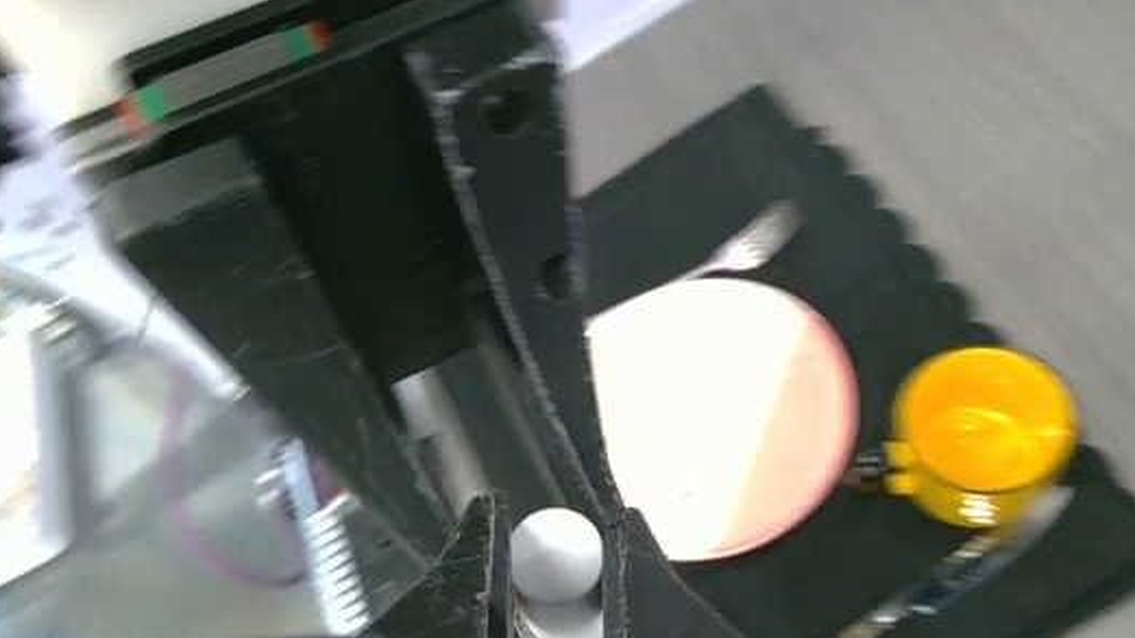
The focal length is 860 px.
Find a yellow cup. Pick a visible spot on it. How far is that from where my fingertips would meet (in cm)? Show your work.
Where the fingertips would meet: at (568, 520), depth ≈ 14.9 cm
Yellow cup: at (985, 423), depth ≈ 53.5 cm
Ahead = object depth - fingertip depth = 53.5 - 14.9 = 38.6 cm
Right of the fingertips ≈ 25.5 cm
Down from the fingertips ≈ -1.4 cm
Straight-line distance = sqrt(ahead^2 + right^2 + down^2) = sqrt(38.6^2 + 25.5^2 + (-1.4)^2) = 46.3 cm
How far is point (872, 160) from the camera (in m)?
0.645
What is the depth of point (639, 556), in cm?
11.4
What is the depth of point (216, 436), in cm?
76.3
